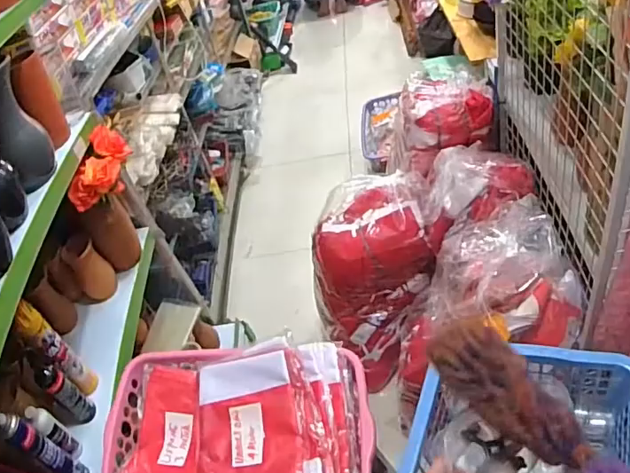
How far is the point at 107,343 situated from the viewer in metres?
1.310

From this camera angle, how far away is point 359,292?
1575 millimetres

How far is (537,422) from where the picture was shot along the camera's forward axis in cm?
43.0

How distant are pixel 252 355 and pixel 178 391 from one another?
0.152 metres

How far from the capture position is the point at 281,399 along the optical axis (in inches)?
32.66

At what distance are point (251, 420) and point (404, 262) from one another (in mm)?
836

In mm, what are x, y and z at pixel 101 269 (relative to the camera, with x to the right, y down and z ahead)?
(-567, 103, 1353)

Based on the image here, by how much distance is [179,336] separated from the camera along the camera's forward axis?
1.654 metres

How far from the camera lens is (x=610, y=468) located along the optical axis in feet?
1.279

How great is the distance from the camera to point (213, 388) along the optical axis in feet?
2.833

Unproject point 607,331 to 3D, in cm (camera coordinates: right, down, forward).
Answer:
(54.5, 20.2, 92.7)

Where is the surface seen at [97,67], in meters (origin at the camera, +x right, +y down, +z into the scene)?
(-0.618, -0.419, 1.355)

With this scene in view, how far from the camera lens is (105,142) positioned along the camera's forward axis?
4.131 ft

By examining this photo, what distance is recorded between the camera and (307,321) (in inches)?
81.50

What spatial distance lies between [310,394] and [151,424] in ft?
1.011
